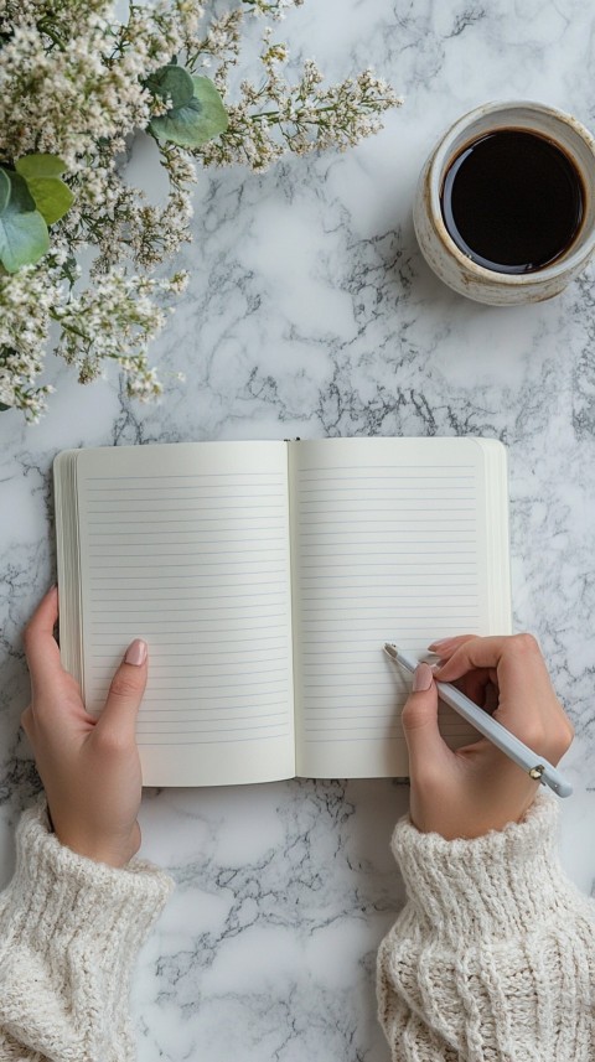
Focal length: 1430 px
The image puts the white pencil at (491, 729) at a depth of 83.4 cm.
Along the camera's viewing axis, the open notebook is 89.1 cm out.
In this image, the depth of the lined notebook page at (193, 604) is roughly 88.2 cm.
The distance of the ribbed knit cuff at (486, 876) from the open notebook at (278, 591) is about 21.4 cm.
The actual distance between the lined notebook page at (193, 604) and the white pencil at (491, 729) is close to 19.6 cm.
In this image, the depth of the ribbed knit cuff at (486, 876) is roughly 85.9 cm.
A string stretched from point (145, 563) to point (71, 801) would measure 15.2 cm.
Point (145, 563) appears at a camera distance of 88.6 cm.
